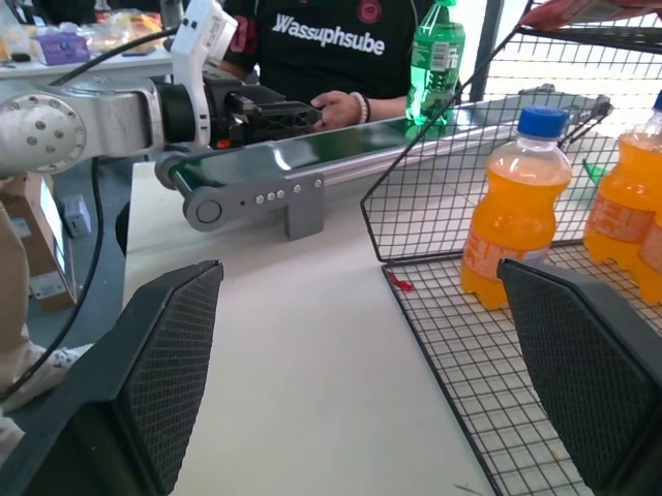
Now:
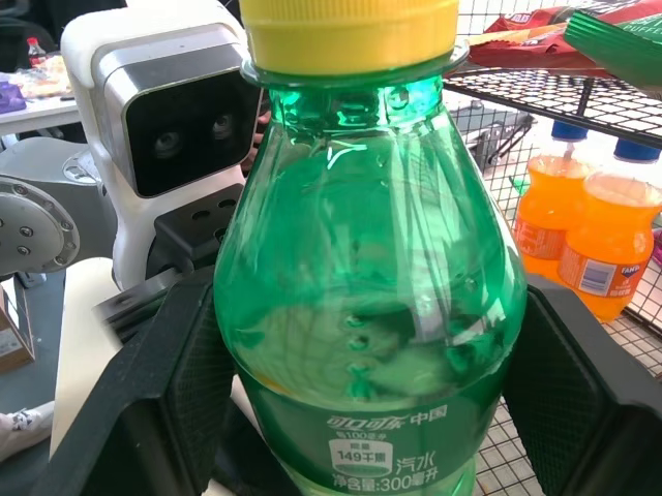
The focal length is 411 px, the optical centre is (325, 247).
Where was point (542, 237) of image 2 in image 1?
[625, 217]
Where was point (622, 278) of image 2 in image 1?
out of view
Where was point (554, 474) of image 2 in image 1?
on the gripper
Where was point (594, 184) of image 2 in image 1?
out of view
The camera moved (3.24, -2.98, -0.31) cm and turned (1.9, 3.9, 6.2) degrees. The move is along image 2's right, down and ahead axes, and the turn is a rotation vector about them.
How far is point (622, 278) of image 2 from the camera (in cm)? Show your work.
Match in image 1: out of view, so can't triangulate
Depth by eye ≈ 31.4 cm
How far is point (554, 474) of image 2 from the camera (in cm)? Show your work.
Match in image 1: it moves with the camera, so can't triangulate
Depth by eye ≈ 6.7 cm
